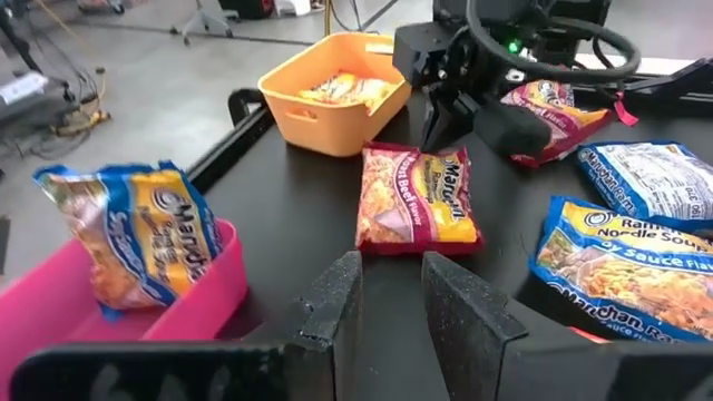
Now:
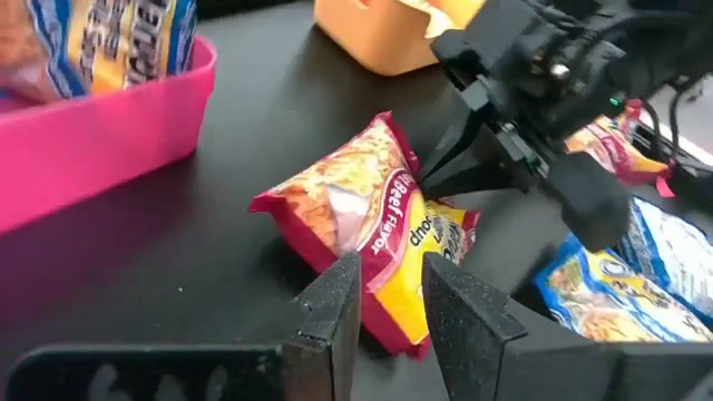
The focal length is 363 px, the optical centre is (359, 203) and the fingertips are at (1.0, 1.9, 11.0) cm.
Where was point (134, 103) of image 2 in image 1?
[203, 286]
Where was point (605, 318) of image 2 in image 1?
[597, 266]
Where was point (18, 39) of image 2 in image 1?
[119, 279]
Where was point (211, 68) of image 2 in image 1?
[236, 238]
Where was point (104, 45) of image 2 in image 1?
[168, 257]
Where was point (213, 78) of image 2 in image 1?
[239, 241]
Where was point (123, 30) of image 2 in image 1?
[175, 244]
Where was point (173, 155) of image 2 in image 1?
[237, 301]
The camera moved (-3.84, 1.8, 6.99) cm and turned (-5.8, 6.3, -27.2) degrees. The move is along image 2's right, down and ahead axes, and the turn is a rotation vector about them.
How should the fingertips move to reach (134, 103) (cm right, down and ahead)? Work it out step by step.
Match in image 1: (203, 286)
Lens distortion: small
Corrected for the turn = (203, 286) rotated by (5.8, -6.3, 27.2) degrees = (142, 160)
Disparity in y = 160 - 103 = 57 px
Pixels from centre = 160 - 203 = -43 px
Depth = (focal length * move down - pixels from centre * move ahead) / disparity = (363 * 1.8 - (-43) * 6.99) / 57 = (653.4 - (-300.57)) / 57 = 953.97 / 57 = 16.7 cm
Right of the camera: about -10.5 cm
Down from the camera: about -4.7 cm
From the fingertips = (right, down, depth) - fingertips = (-10.5, -4.7, 16.7) - (1.0, 1.9, 11.0) = (-11.5, -6.6, 5.7) cm
Would the fingertips close on that exact spot? no
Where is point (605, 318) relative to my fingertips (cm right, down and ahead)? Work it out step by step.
Match in image 1: (597, 266)
Lens distortion: small
Corrected for the turn = (597, 266) rotated by (5.8, -6.3, 27.2) degrees = (499, 312)
Disparity in x = 499 - 605 = -106 px
Pixels from centre = 499 - 359 = 140 px
Depth = (focal length * move right - pixels from centre * move ahead) / disparity = (363 * (-3.84) - 140 * 6.99) / (-106) = (-1393.92 - 978.6) / (-106) = -2372.52 / (-106) = 22.4 cm
Right of the camera: about 15.4 cm
Down from the camera: about 7.2 cm
From the fingertips = (right, down, depth) - fingertips = (15.4, 7.2, 22.4) - (1.0, 1.9, 11.0) = (14.4, 5.3, 11.4) cm
Would the fingertips close on that exact spot? no
